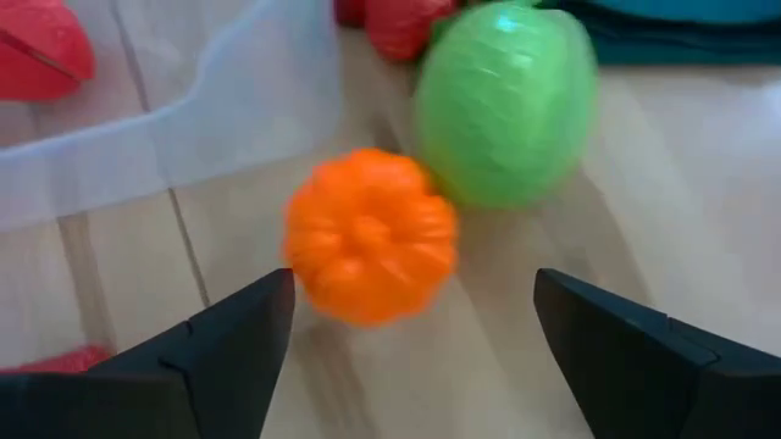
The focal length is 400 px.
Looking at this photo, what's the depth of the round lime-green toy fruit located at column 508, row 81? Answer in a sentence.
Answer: The round lime-green toy fruit located at column 508, row 81 sits 10.5 cm from the camera.
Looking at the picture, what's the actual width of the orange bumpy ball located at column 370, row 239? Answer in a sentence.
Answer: The width across the orange bumpy ball located at column 370, row 239 works out to 4.3 cm.
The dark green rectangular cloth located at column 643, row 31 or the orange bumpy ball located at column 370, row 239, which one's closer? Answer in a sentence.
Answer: The nearer to the camera, of the orange bumpy ball located at column 370, row 239 and the dark green rectangular cloth located at column 643, row 31, is the orange bumpy ball.
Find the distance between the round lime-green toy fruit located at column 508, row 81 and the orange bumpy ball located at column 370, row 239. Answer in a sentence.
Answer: The estimated distance from the orange bumpy ball located at column 370, row 239 to the round lime-green toy fruit located at column 508, row 81 is 5.6 cm.
